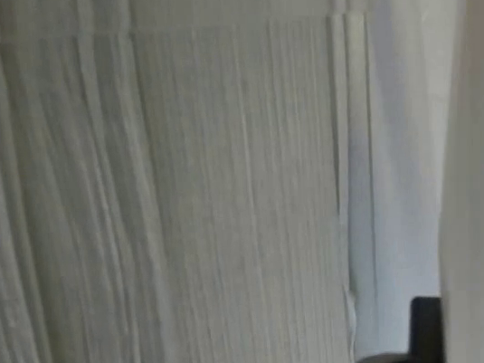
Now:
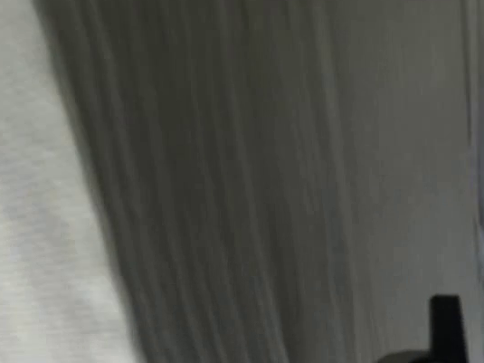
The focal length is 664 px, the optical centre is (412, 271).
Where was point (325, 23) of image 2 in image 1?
[138, 105]
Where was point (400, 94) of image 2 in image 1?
[243, 170]
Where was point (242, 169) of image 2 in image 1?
[7, 255]
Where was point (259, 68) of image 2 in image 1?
[39, 153]
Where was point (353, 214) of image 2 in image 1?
[171, 291]
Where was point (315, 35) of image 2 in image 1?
[124, 118]
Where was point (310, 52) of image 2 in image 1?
[115, 135]
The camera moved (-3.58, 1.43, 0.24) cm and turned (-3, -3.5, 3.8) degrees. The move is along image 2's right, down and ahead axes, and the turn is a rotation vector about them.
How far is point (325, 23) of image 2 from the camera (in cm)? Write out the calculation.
Match in image 1: (138, 105)
Lens distortion: small
Without the rotation = (138, 105) rotated by (3, 3.5, -3.8) degrees = (170, 89)
Shift in x = 170 - 325 = -155 px
Pixels from centre = 170 - 412 = -242 px
Depth = (focal length * move right - pixels from centre * move ahead) / shift = (664 * (-3.58) - (-242) * 0.24) / (-155) = (-2377.12 - (-58.08)) / (-155) = -2319.04 / (-155) = 15.0 cm
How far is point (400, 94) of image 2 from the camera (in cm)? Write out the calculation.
Match in image 1: (243, 170)
Lens distortion: small
Without the rotation = (243, 170) rotated by (3, 3.5, -3.8) degrees = (277, 146)
Shift in x = 277 - 400 = -123 px
Pixels from centre = 277 - 412 = -135 px
Depth = (focal length * move right - pixels from centre * move ahead) / shift = (664 * (-3.58) - (-135) * 0.24) / (-123) = (-2377.12 - (-32.4)) / (-123) = -2344.72 / (-123) = 19.1 cm
